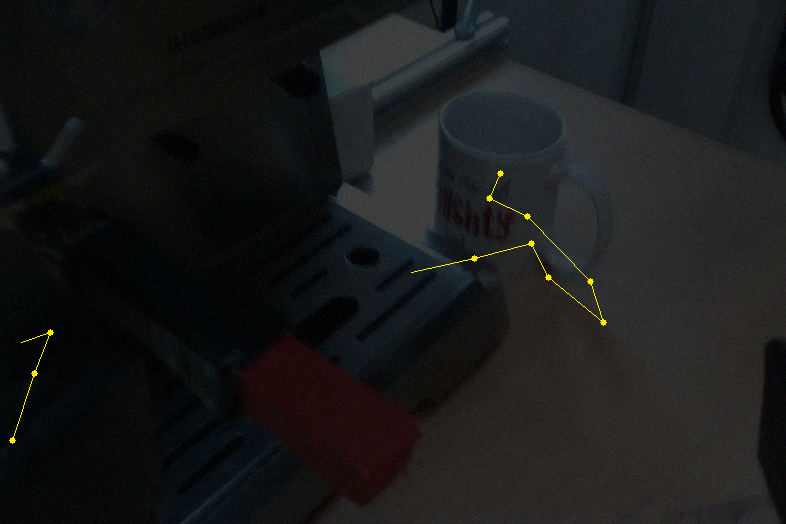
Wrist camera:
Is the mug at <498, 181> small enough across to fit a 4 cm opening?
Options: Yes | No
No
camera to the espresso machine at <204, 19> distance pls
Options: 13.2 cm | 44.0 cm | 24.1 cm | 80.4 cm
24.1 cm
